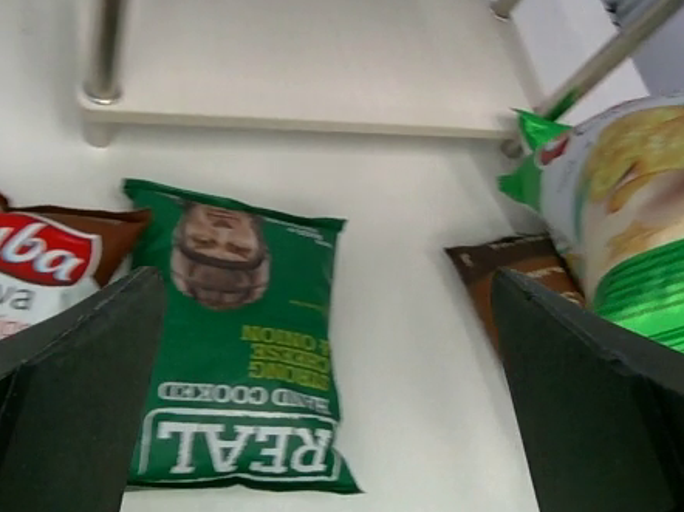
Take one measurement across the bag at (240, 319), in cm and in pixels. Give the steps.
Physical size ~ 21.8 cm
Endpoints: (238, 202), (244, 484)
Apparent size = sqrt((244 - 238)**2 + (484 - 202)**2) = 282 px
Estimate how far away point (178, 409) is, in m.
0.389
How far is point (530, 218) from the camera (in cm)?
68.1
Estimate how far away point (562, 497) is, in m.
0.107
